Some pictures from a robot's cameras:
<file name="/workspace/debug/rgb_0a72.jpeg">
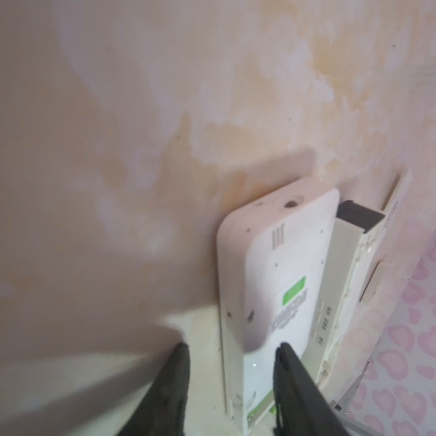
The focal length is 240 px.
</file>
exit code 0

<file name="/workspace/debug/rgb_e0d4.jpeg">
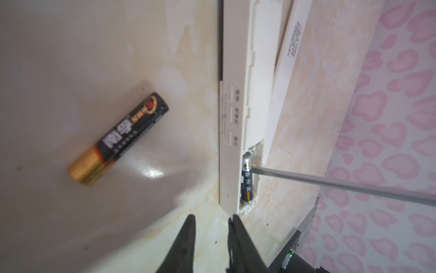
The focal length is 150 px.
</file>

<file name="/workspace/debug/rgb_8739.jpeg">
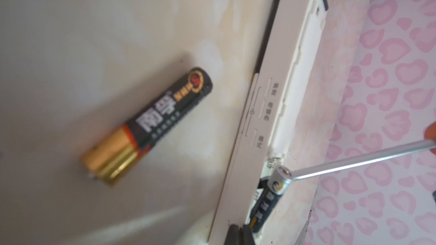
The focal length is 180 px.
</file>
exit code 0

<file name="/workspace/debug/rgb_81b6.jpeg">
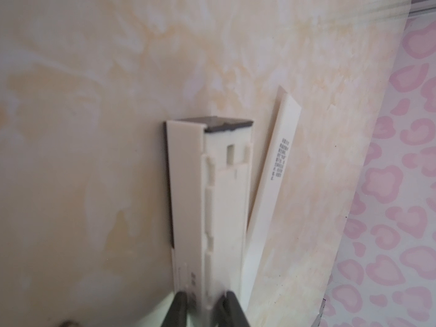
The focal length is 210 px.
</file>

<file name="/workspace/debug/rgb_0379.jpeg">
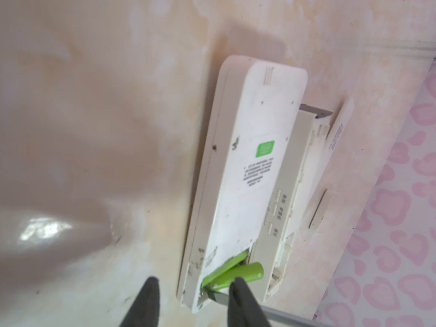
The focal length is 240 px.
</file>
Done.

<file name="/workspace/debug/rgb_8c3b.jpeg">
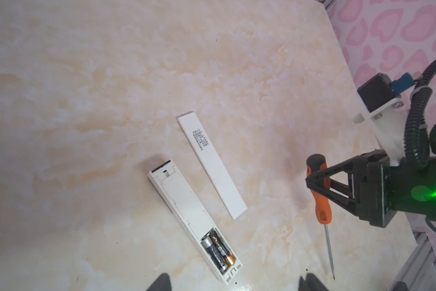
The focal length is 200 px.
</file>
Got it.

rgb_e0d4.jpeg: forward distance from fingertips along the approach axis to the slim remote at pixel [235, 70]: 0.029 m
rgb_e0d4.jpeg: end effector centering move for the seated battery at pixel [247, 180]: 0.029 m right, 0.005 m up
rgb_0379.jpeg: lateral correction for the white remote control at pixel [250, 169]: right
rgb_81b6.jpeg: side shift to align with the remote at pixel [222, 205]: 0.008 m right
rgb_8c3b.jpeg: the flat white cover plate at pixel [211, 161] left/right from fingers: 0.031 m left
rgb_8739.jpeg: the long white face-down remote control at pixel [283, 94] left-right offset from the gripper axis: 0.025 m right
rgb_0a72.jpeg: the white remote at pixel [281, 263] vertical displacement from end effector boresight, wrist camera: 0.035 m up
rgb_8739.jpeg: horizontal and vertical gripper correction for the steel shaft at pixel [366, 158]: 0.090 m right, 0.015 m up
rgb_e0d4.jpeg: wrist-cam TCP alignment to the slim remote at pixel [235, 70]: 0.014 m right, 0.080 m up
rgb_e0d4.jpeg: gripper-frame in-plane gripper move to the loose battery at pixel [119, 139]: 0.036 m left, 0.060 m up
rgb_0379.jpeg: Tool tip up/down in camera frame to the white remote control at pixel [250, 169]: up
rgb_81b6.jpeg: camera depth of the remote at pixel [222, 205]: 0.075 m
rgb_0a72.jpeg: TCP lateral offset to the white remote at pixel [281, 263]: 0.018 m right
